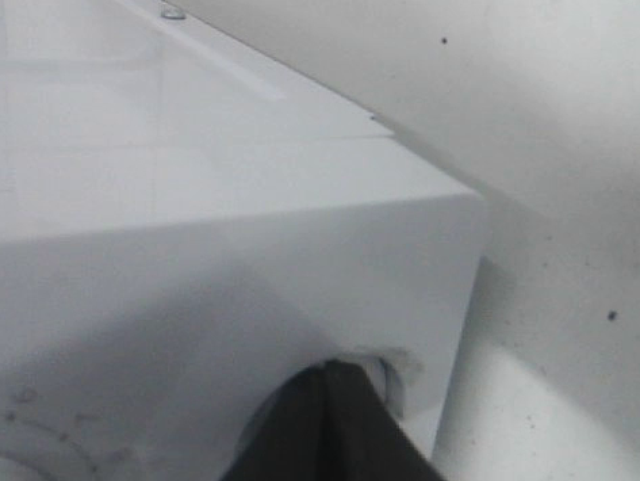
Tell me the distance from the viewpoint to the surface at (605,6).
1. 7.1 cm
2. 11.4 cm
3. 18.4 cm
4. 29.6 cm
2
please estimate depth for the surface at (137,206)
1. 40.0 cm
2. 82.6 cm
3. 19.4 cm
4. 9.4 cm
4
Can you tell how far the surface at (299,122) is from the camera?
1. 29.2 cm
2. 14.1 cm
2
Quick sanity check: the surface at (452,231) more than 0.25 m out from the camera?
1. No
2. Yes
1
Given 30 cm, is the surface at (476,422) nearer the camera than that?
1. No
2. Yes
2
